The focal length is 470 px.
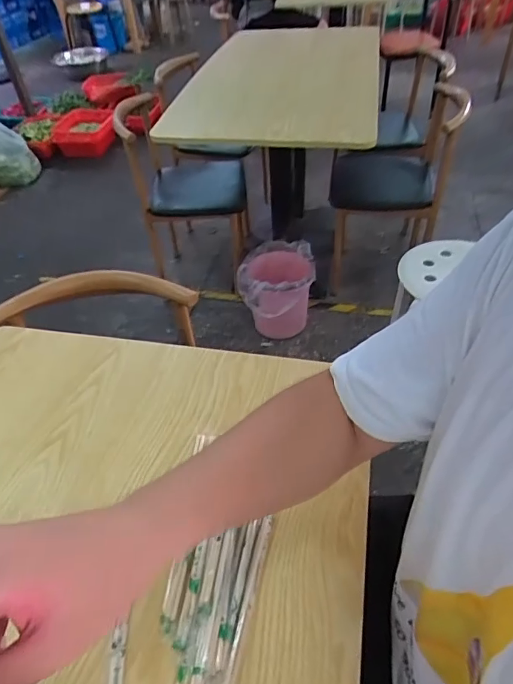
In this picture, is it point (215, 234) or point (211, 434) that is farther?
point (215, 234)

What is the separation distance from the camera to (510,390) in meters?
0.285

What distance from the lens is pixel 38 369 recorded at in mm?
672

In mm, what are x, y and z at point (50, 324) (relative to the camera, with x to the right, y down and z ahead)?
(-764, -65, 1755)

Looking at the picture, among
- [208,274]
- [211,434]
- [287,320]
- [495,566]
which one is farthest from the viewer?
[208,274]

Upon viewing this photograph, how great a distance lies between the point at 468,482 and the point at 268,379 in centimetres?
35.1

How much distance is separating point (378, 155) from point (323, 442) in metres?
1.555

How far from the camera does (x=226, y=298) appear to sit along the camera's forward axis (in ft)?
6.007

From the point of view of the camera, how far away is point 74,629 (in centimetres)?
23.2

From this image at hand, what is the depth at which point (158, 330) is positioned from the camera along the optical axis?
1.861 metres

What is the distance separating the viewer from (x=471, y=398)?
1.033 ft

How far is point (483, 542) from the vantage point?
0.297 m

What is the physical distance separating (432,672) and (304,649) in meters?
0.102

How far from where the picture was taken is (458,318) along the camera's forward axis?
1.107 feet

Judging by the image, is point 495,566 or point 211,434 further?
point 211,434

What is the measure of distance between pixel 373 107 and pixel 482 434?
1.822m

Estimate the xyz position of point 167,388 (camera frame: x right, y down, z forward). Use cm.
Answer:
(-12.0, 6.3, 63.3)

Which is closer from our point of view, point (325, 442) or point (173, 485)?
point (173, 485)

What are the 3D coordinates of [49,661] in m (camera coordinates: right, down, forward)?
(-0.098, 0.152, 0.224)

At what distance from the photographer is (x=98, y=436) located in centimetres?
57.3

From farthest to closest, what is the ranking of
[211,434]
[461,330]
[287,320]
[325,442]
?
[287,320]
[211,434]
[325,442]
[461,330]

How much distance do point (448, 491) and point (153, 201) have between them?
1.430 metres

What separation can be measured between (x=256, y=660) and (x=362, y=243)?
1.718 m
